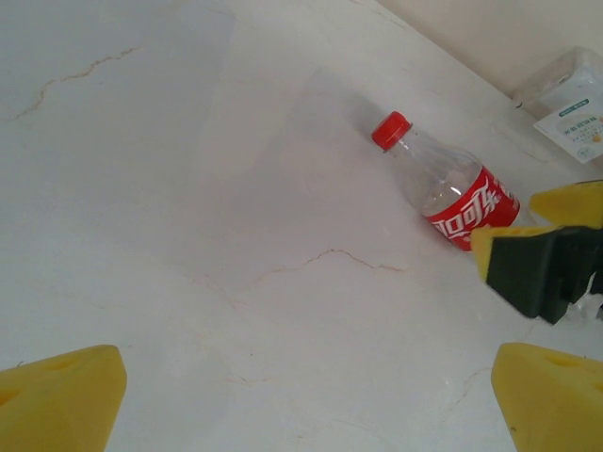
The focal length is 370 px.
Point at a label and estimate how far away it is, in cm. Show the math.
Pixel: (486, 204)
Edges: (448, 238), (505, 189)
Apparent size = sqrt((505 - 448)**2 + (238 - 189)**2) = 75 px
True size ~ 5.9 cm
Depth = focal length * true size / apparent size = 370 * 5.9 / 75 = 29.1 cm
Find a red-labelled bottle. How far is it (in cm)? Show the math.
Pixel: (447, 184)
Edges: (413, 206), (468, 152)
Apparent size = sqrt((468 - 413)**2 + (206 - 152)**2) = 77 px
True size ~ 6.2 cm
Depth = focal length * true size / apparent size = 370 * 6.2 / 77 = 29.8 cm
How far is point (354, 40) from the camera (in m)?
0.368
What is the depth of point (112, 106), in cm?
25.1
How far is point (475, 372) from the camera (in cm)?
30.3
